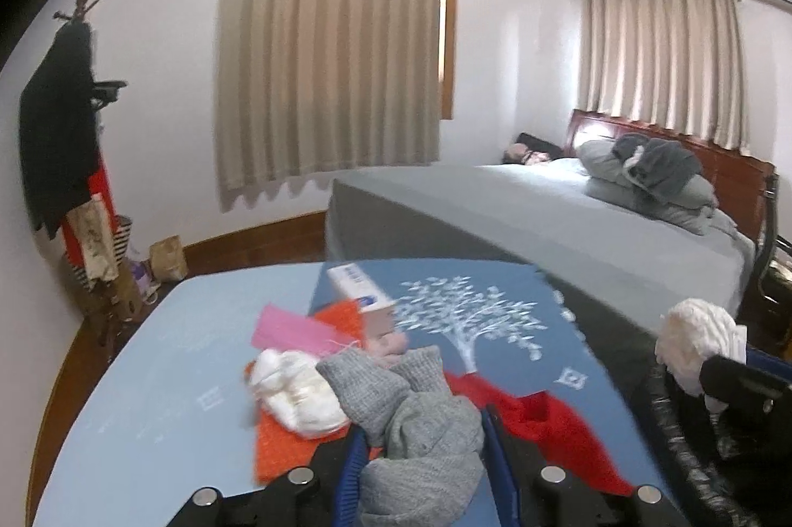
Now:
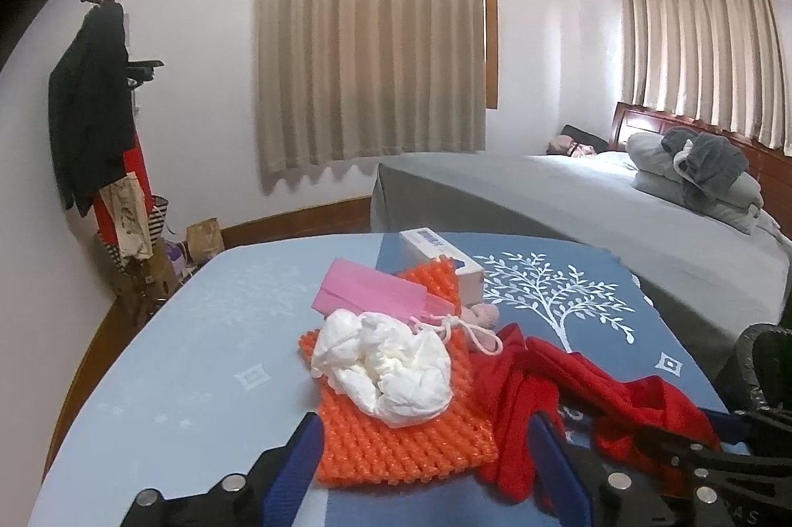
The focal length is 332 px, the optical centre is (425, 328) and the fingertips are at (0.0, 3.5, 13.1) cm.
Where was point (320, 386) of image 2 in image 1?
[258, 407]
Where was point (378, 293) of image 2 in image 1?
[297, 334]
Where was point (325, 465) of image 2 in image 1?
[260, 469]
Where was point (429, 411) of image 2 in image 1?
[330, 427]
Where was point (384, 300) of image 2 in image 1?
[302, 339]
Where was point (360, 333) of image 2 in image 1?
[281, 368]
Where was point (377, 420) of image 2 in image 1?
[295, 434]
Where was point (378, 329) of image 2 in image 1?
[294, 365]
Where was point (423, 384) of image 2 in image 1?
[326, 407]
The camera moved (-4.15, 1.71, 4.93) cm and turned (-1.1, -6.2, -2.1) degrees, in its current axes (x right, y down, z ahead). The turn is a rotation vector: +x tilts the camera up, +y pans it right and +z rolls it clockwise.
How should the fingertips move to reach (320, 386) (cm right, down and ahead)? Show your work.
Match in image 1: (258, 407)
Lens distortion: too large to triangulate
Estimated depth ~ 19.5 cm
Right of the camera ~ -6.5 cm
Down from the camera ~ 3.5 cm
From the fingertips = (right, down, depth) - fingertips = (-6.5, 3.5, 19.5) - (0.0, 3.5, 13.1) = (-6.5, 0.0, 6.4) cm
Between the fingers? no
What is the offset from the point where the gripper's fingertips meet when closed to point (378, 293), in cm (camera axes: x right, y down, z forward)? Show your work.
Match in image 1: (297, 334)
Lens distortion: too large to triangulate
Estimated depth ~ 20.3 cm
Right of the camera = (x - centre x) * depth / focal length = (378 - 425) * 20.3 / 332 = -2.9 cm
Down from the camera = (y - centre y) * depth / focal length = (293 - 328) * 20.3 / 332 = -2.1 cm
From the fingertips = (right, down, depth) - fingertips = (-2.9, -2.1, 20.3) - (0.0, 3.5, 13.1) = (-2.9, -5.6, 7.2) cm
Between the fingers? no
